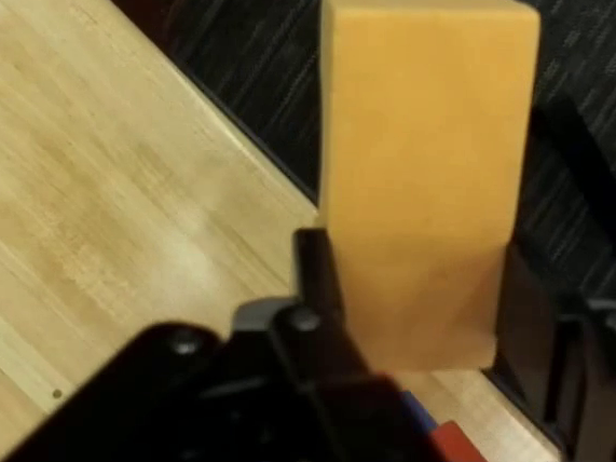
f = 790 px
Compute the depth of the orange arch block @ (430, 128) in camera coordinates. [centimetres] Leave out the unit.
15.5
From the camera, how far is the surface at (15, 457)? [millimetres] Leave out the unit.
93
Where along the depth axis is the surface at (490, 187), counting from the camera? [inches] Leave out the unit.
6.3
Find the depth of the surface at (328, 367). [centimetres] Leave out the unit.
11.1
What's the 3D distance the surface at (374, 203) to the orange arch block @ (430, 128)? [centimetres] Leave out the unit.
1.9
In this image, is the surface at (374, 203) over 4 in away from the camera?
Yes
